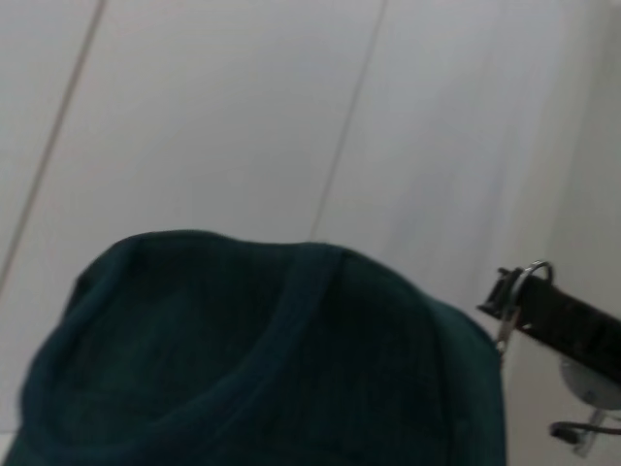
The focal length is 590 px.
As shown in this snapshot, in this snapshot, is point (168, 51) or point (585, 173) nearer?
point (168, 51)

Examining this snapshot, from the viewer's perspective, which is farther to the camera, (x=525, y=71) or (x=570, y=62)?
(x=570, y=62)

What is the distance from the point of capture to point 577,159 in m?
1.691

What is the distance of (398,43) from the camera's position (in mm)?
844

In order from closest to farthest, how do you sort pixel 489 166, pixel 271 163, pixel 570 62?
pixel 271 163
pixel 489 166
pixel 570 62

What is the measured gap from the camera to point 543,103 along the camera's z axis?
140.4 cm

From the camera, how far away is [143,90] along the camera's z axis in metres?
0.530

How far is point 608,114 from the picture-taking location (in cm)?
168.0

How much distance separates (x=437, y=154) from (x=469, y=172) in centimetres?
15.6

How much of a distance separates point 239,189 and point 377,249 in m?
0.333

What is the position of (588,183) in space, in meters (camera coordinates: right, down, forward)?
(0.792, -0.147, 1.663)

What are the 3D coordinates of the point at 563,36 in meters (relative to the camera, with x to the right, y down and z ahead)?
(0.616, -0.475, 1.419)

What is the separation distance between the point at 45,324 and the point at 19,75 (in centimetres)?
20.2

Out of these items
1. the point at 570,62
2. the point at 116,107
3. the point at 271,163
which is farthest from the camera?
the point at 570,62

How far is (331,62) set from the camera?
733mm

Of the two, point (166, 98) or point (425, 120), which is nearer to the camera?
point (166, 98)

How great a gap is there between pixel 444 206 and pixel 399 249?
0.164 m

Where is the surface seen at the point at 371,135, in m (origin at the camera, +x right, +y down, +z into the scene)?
(0.095, -0.142, 0.837)

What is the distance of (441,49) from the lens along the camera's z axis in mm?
947

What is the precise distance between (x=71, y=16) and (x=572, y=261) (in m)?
1.503

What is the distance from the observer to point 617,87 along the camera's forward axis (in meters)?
1.684

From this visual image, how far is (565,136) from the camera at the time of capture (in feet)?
5.251

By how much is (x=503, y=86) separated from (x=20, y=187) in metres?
0.982
